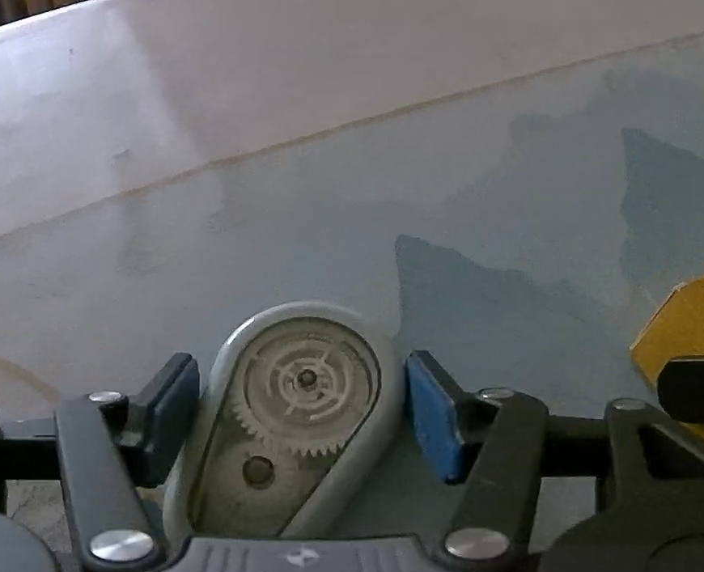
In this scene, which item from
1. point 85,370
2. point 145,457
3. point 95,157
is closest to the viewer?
point 145,457

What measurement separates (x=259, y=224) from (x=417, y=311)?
0.063 m

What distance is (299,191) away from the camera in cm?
22.1

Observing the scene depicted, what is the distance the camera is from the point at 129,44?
28.0 centimetres

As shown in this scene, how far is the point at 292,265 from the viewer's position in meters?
0.200

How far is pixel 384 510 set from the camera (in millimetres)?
149

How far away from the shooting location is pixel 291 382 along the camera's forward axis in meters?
0.146

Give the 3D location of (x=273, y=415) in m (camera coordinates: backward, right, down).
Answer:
(-0.142, -0.018, 0.031)

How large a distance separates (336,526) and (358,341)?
0.047m

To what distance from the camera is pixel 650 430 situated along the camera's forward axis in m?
0.092

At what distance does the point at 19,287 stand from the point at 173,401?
9.9 cm

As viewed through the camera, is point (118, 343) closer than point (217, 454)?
No

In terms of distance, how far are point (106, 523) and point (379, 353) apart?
0.304ft

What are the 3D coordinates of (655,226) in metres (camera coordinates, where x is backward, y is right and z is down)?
(-0.222, 0.122, -0.021)

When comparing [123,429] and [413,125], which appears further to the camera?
[413,125]

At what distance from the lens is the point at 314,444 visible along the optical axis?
14.1cm

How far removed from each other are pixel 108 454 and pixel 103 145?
0.182 meters

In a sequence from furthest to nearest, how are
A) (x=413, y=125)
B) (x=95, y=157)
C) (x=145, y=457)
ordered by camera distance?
(x=413, y=125) > (x=95, y=157) > (x=145, y=457)

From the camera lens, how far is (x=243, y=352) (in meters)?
0.146

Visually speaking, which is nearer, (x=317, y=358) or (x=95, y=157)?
(x=317, y=358)

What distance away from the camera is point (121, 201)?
212 mm

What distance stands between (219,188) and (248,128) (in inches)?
1.45

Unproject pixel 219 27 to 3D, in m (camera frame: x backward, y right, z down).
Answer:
(-0.293, -0.068, -0.135)
